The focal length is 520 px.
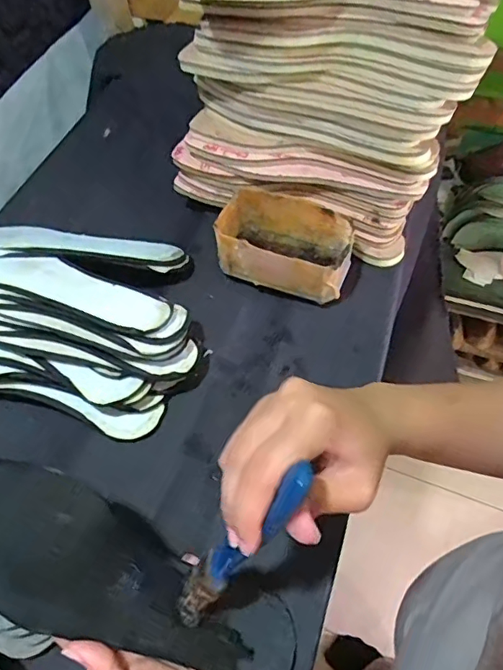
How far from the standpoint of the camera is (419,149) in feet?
1.507

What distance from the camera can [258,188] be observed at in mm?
530

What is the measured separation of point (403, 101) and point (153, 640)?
0.440 m

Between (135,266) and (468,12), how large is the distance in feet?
1.163

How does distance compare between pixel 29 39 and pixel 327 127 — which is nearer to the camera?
pixel 327 127

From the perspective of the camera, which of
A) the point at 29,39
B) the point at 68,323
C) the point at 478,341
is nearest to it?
the point at 68,323

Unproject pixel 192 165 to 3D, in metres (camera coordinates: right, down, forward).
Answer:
(-0.062, -0.179, 0.546)

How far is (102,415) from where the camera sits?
1.478 ft

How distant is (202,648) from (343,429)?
0.176 m

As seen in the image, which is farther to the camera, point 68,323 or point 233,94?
point 233,94

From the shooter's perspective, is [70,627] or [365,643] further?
[365,643]

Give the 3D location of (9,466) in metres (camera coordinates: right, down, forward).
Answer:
(-0.146, 0.079, 0.312)

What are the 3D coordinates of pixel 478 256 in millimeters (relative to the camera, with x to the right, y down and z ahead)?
(386, -133, 880)

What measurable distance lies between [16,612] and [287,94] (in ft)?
1.436

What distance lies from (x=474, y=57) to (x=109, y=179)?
1.438 ft

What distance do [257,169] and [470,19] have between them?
21.5 cm

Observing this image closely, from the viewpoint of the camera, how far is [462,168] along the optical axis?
39.55 inches

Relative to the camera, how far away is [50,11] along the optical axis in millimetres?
875

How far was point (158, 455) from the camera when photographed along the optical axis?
0.439 meters

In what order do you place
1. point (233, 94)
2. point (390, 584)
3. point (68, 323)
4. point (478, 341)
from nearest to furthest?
1. point (68, 323)
2. point (233, 94)
3. point (478, 341)
4. point (390, 584)

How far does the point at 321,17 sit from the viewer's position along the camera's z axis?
16.22 inches

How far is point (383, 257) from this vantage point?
0.533m

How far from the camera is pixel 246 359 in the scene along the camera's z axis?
1.594 feet
